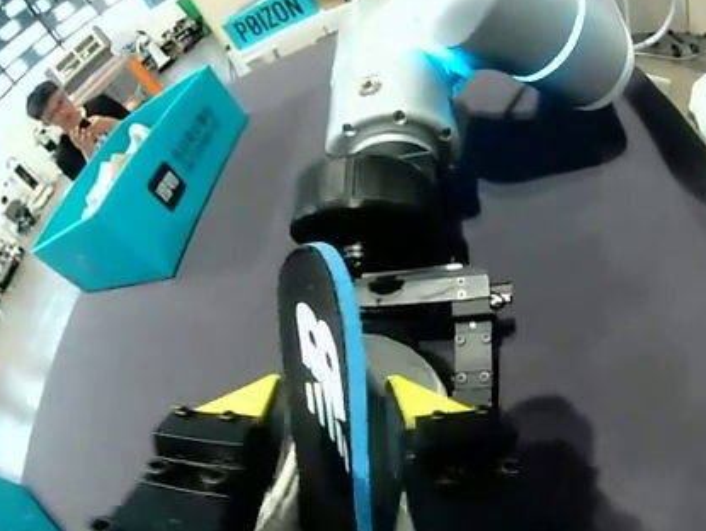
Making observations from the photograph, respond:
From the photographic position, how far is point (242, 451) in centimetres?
7.9

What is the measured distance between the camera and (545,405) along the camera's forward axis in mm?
192

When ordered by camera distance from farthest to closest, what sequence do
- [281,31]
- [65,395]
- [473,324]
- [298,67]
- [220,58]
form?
[220,58], [281,31], [298,67], [65,395], [473,324]

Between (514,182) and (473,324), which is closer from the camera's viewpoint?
(473,324)

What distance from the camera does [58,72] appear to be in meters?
1.85

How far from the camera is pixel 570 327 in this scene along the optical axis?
0.21 m

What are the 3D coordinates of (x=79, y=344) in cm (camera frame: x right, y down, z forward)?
(-44.8, 14.0, 45.8)

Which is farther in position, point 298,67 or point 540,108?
point 298,67

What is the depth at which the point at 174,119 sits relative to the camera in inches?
17.89

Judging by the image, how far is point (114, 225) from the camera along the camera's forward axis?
359 millimetres

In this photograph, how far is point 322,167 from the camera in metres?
0.16

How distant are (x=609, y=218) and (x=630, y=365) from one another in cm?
12.0

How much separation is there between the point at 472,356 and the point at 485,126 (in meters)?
0.28

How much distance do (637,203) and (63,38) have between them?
8223mm

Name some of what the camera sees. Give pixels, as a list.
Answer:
- insole (325, 412)

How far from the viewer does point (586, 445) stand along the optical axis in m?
0.17

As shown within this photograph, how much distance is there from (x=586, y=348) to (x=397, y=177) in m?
0.17

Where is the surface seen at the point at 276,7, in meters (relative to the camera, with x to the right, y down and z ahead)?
(-0.300, -1.037, 1.157)
